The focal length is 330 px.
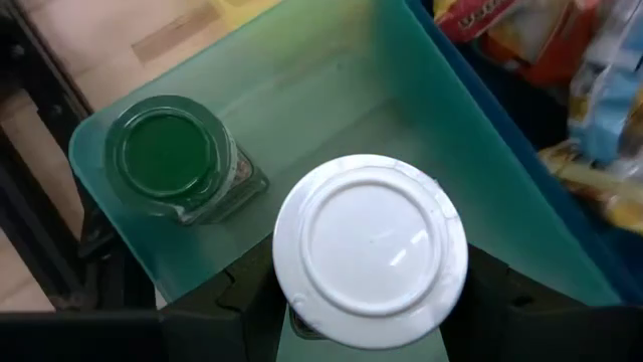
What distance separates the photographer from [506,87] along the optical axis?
0.238m

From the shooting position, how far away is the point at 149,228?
156mm

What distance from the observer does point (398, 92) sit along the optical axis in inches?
9.23

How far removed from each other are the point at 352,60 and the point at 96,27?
0.591 ft

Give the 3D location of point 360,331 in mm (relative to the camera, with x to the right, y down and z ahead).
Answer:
(8, 31, 69)

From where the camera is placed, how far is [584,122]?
185 mm

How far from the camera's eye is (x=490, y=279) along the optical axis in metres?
0.069

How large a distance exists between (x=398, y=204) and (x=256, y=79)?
0.604 ft

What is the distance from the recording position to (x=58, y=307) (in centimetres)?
19.2

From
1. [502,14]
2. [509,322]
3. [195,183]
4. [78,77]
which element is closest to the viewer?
[509,322]

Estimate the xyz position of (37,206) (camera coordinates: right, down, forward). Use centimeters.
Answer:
(-17.8, 1.4, 20.0)

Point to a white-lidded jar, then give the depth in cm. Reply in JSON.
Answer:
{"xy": [371, 241], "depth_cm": 7.3}

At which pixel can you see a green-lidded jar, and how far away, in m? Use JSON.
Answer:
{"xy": [172, 156], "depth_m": 0.115}

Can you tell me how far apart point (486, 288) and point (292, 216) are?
4.4cm

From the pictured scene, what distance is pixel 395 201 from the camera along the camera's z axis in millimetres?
76

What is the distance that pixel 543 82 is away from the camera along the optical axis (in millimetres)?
224

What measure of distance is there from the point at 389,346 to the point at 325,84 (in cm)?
19.5

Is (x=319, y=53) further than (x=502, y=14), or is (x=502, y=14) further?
(x=319, y=53)

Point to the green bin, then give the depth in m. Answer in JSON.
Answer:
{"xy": [332, 91], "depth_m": 0.232}

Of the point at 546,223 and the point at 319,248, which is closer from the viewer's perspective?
the point at 319,248
